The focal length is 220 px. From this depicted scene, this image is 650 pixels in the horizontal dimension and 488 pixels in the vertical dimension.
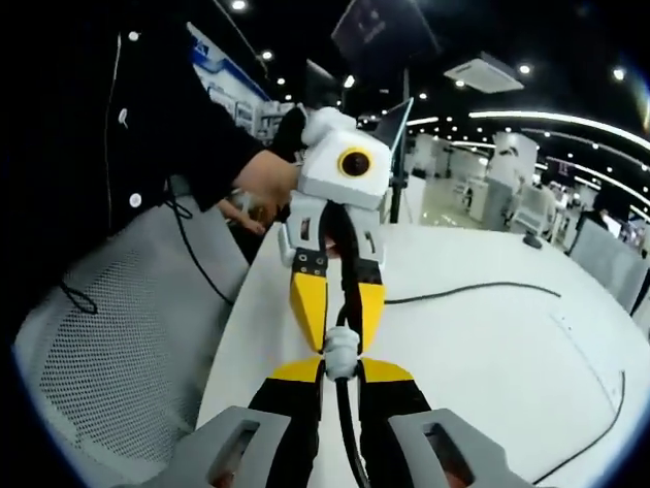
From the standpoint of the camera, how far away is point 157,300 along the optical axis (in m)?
0.185

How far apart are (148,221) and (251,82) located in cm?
430.1

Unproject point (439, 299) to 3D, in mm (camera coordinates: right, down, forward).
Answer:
(189, 91, 320)

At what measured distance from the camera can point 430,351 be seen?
8.87 inches

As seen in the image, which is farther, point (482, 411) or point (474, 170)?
point (474, 170)

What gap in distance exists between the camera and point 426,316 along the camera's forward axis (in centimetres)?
28.6

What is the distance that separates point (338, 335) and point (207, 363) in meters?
0.205

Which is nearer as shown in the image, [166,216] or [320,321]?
[320,321]

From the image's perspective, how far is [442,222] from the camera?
3049mm

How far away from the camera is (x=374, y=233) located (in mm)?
185

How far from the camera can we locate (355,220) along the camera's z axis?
0.615ft

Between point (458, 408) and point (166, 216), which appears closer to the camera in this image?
point (458, 408)

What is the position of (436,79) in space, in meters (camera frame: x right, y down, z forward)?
(2.041, -3.095, 2.809)

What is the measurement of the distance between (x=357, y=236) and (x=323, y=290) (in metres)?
0.059

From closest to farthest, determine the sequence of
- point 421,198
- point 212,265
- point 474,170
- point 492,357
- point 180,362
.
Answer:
point 180,362, point 492,357, point 212,265, point 421,198, point 474,170

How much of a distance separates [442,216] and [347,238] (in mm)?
3708

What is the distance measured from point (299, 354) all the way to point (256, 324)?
7.5 centimetres

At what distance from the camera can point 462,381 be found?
177 mm

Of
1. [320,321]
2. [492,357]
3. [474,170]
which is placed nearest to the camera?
[320,321]

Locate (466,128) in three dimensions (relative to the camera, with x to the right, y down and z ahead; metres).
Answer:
(3.444, -2.895, 3.985)

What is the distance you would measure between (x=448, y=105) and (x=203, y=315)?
5.297m

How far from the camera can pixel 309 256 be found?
6.09 inches

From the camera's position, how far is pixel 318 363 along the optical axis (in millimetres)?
98
